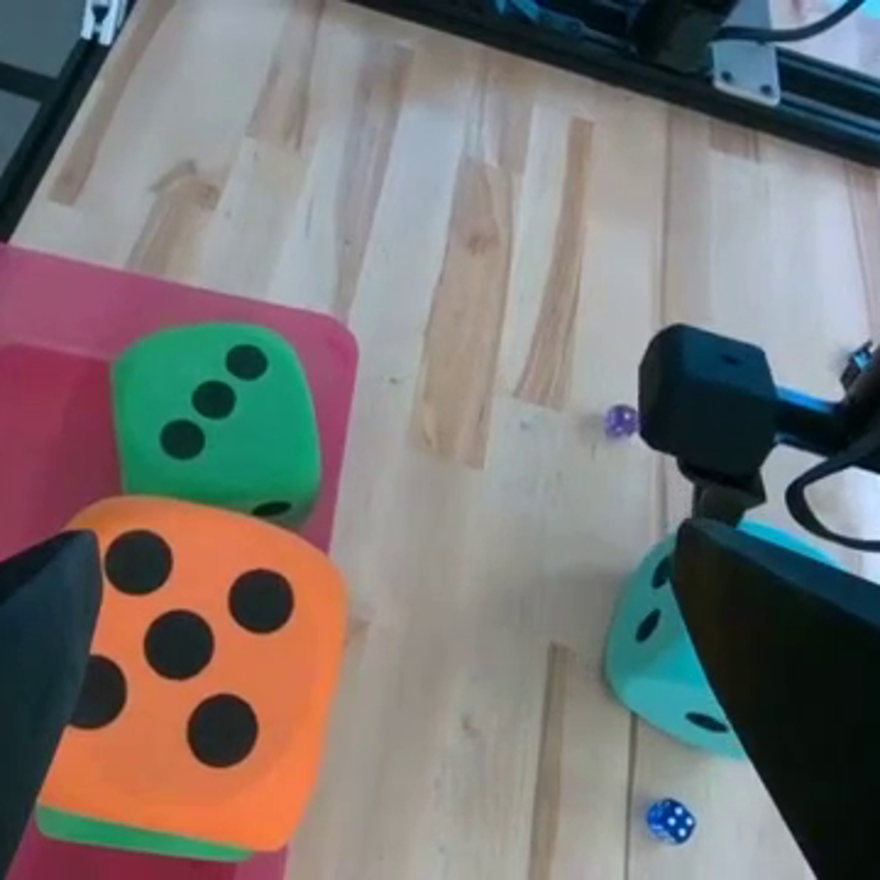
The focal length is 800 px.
Of the two sideways gaps around the green die at (213, 399), is the gap to the left border the smaller one? yes
If a pan meant to centre the orange die at (191, 746) went the wrong way, which edge of the view would the orange die at (191, 746) drift toward, left or right? left
Suppose the picture is reflected across a vertical line. Would the orange die at (191, 746) then sit to the left or right of the teal die at (658, 683)? right
In a left-to-right scan of the image, is the teal die at (658, 683) met after or before the midpoint? after
Suppose a leash fixed at the camera lets a toy go as far as the teal die at (658, 683) at most. Could the toy get to the orange die at (191, 746)? yes
Pushing the green die at (213, 399) over toward the tiny blue die at (668, 817): left or right, camera view? right
